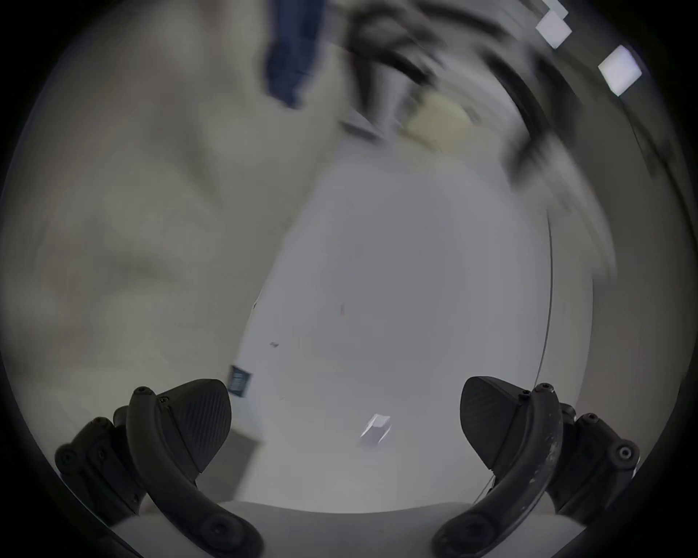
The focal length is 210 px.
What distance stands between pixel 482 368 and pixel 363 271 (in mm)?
1202

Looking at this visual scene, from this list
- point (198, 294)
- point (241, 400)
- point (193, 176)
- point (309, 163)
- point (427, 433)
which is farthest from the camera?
point (427, 433)

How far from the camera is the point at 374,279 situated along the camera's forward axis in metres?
1.25

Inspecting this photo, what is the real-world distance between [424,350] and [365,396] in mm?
476

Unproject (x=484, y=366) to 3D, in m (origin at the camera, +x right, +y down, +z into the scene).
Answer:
(1.055, 0.680, 1.297)

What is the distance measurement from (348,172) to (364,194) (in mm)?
215

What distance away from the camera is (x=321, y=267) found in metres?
1.20

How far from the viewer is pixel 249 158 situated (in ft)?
1.26

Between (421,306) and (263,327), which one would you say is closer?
(263,327)

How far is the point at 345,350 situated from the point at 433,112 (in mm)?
1733

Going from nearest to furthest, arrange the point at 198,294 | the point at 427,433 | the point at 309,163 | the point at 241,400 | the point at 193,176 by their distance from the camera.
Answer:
the point at 193,176 < the point at 198,294 < the point at 309,163 < the point at 241,400 < the point at 427,433

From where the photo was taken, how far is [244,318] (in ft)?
3.08

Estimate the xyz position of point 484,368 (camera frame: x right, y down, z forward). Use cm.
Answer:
(105.1, 69.1, 129.4)

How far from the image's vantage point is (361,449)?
40.97 inches

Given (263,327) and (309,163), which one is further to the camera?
(263,327)

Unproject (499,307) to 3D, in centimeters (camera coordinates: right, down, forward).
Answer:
(123.4, 22.9, 140.2)

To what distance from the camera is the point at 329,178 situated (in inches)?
46.77

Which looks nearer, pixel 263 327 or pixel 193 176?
pixel 193 176

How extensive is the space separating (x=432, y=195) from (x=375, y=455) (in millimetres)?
1938

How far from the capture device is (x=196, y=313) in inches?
18.22

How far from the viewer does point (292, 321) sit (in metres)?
1.12

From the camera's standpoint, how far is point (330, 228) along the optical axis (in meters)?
1.25

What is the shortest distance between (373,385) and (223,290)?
38.95 inches
